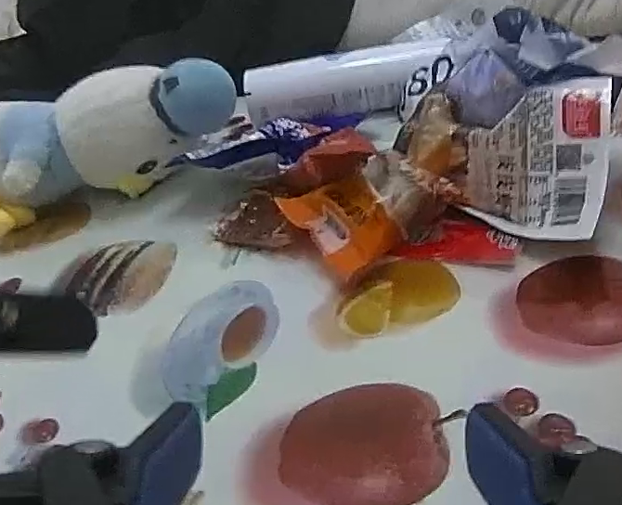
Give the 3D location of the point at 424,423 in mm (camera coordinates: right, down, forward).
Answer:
(55, 84, 328)

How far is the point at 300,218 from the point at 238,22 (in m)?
0.357

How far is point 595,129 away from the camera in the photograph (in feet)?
1.331

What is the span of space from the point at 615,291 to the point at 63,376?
34.1 centimetres

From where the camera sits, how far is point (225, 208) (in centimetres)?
54.6

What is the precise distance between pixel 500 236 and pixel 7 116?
0.418 m

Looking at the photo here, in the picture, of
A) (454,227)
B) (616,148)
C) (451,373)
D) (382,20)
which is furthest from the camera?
(382,20)

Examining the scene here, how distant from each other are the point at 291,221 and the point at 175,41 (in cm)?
35.9

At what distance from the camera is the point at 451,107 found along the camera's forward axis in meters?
0.483

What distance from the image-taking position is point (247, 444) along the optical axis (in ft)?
1.108

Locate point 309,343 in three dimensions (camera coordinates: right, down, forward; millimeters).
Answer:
(-1, 53, 397)

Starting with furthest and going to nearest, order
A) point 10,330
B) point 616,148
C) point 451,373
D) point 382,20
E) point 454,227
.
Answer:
1. point 382,20
2. point 616,148
3. point 454,227
4. point 451,373
5. point 10,330

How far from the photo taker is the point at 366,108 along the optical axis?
0.617 meters

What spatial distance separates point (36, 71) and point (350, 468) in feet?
2.231

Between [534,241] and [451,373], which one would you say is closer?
[451,373]

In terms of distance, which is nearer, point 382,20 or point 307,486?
point 307,486

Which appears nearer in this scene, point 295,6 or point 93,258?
point 93,258

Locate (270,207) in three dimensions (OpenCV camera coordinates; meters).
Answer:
(-0.030, -0.034, 0.511)

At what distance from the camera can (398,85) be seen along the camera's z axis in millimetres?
603

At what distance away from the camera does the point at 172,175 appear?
612mm

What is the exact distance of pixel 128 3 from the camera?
740 millimetres

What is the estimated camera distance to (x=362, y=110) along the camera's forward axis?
62.1 centimetres

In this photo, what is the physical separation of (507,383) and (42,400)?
0.271m
